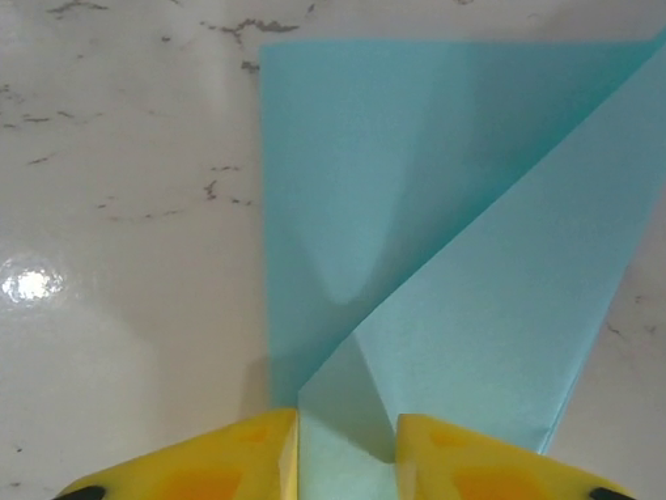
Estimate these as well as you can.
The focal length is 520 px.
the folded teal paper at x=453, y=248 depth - 9.5 cm
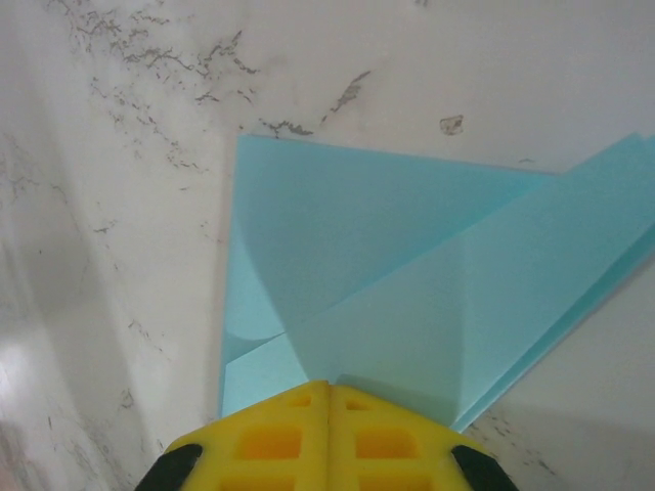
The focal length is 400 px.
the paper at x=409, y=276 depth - 7.8 cm
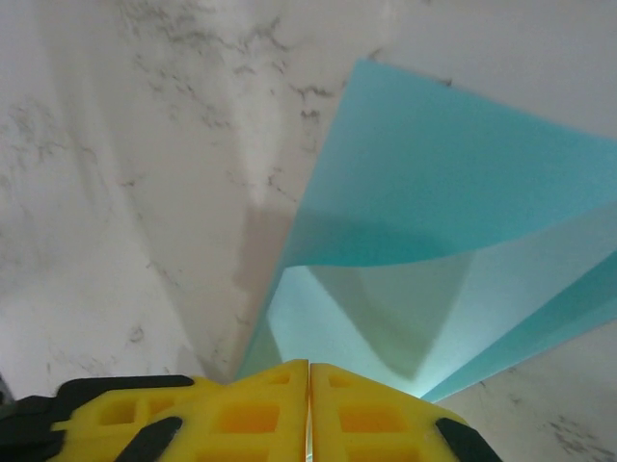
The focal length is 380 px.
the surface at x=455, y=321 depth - 9.0 cm
